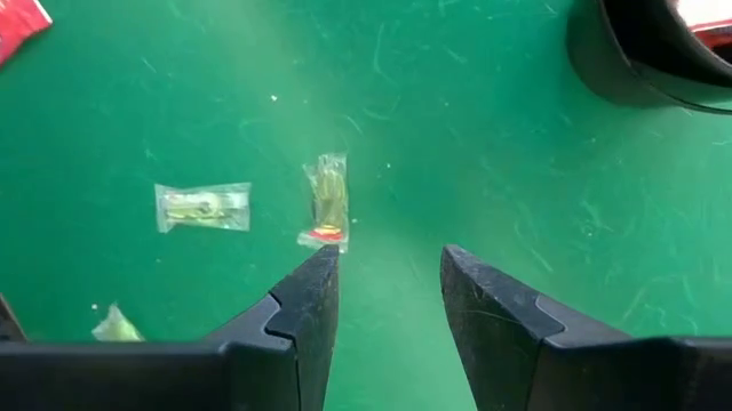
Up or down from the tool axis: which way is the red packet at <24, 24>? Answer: Up.
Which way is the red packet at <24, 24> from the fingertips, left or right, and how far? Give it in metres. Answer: 0.286 metres left.
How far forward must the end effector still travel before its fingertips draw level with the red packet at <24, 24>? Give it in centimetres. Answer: 23.5 centimetres.
